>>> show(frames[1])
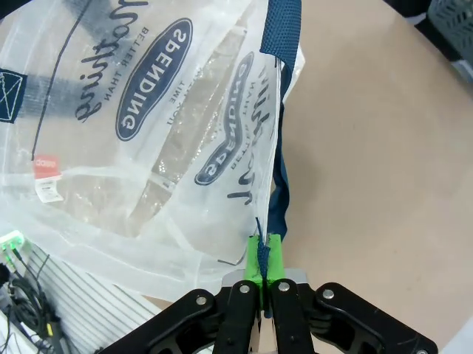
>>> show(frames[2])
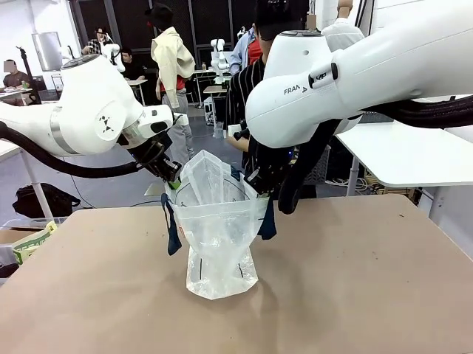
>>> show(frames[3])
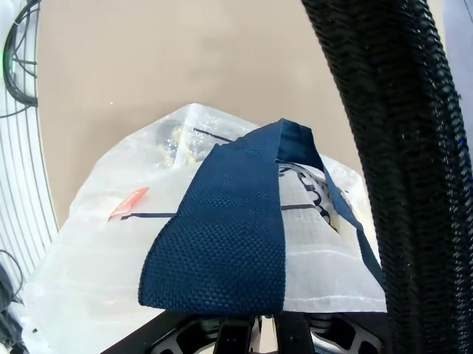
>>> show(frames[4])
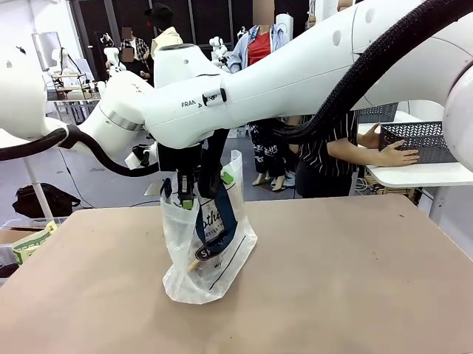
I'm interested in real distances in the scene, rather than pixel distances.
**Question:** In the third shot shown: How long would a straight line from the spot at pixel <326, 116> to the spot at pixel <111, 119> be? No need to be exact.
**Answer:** 267 mm

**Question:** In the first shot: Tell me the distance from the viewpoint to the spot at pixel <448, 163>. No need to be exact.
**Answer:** Looks like 300 mm.

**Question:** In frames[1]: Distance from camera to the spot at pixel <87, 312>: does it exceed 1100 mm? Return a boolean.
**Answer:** False

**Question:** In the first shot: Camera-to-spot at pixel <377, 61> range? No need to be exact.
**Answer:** The depth is 308 mm.

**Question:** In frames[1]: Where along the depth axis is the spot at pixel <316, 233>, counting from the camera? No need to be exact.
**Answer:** Depth: 340 mm.

